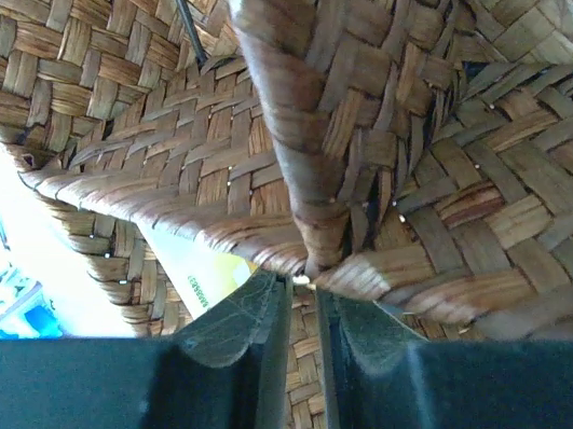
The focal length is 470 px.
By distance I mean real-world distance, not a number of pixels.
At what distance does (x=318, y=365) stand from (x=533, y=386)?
16.1cm

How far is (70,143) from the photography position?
0.134m

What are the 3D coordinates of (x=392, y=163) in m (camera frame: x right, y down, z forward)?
(0.019, -0.009, 0.082)

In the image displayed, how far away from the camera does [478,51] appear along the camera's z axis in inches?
4.27

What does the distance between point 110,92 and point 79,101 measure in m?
0.011

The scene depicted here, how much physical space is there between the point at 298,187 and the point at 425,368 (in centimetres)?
3.2

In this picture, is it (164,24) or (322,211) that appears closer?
(322,211)

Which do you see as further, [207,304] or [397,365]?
[207,304]

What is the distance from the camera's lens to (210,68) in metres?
0.156

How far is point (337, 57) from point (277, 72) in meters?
0.013

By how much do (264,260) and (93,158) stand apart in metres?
0.071

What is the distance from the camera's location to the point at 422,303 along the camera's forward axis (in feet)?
0.210

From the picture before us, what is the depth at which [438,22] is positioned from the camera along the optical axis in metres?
0.088

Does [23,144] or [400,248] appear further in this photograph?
[23,144]

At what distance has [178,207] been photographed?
9.6 centimetres

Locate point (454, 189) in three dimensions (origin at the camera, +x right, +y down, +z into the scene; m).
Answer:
(0.031, -0.005, 0.085)

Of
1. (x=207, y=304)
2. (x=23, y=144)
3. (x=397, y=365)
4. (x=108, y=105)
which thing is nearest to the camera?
(x=397, y=365)

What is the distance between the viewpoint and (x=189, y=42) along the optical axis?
6.40 inches

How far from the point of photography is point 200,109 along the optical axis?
133 millimetres

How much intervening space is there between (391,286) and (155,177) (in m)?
0.065

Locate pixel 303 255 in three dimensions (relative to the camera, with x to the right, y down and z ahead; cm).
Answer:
(0.3, 0.7, 7.6)

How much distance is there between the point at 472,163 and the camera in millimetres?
89

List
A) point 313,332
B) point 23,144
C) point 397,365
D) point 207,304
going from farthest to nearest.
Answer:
point 313,332
point 207,304
point 23,144
point 397,365
